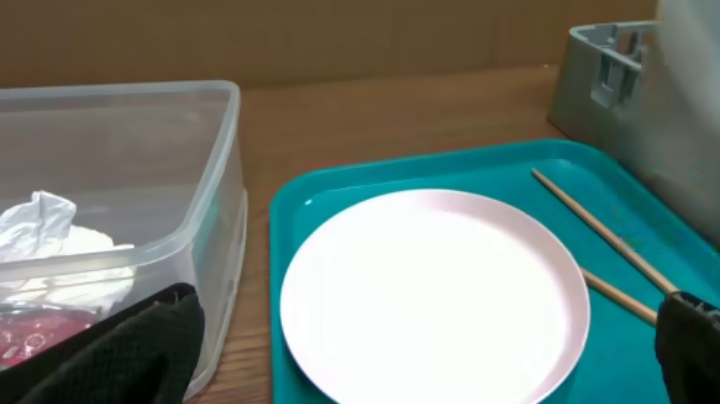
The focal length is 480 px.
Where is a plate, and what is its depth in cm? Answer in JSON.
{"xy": [435, 302], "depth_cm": 30.1}
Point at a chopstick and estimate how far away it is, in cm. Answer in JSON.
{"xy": [614, 241], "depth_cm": 35.6}
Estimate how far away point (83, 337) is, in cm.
6.9
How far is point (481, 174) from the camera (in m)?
0.44
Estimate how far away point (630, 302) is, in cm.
30.6
